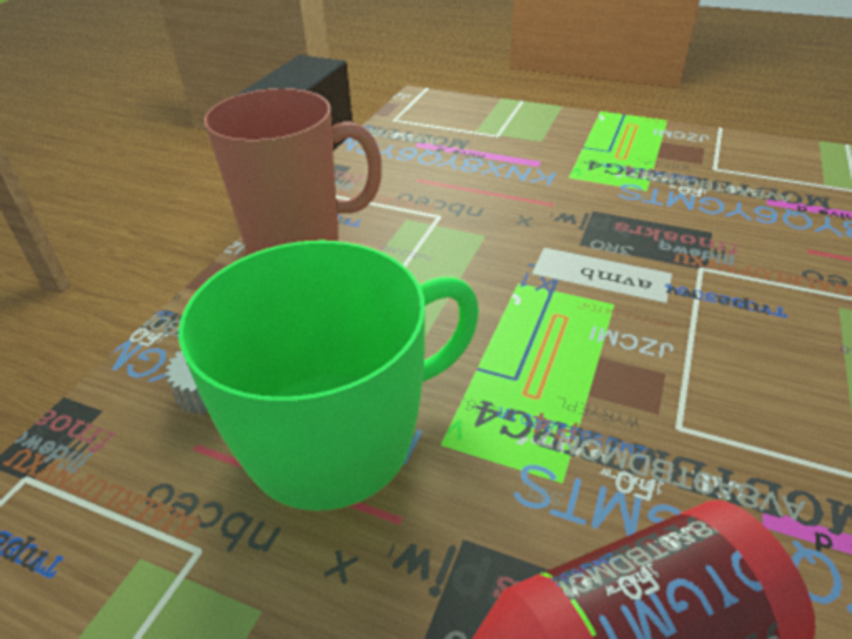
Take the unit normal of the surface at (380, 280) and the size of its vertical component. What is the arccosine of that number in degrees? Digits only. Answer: 88
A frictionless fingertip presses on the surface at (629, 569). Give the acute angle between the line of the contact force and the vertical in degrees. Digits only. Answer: 20
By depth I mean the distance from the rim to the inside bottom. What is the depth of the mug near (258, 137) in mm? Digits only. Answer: 85
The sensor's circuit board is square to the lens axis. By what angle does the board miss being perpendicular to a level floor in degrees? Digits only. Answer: 41
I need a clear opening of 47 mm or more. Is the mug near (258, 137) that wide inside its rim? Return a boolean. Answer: True
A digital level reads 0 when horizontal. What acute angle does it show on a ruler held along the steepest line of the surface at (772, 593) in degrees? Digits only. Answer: 31
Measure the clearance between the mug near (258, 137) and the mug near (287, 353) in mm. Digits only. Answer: 96
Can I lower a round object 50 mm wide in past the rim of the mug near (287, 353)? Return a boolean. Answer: True
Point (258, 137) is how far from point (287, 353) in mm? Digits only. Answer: 181
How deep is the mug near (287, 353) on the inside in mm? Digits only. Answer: 80
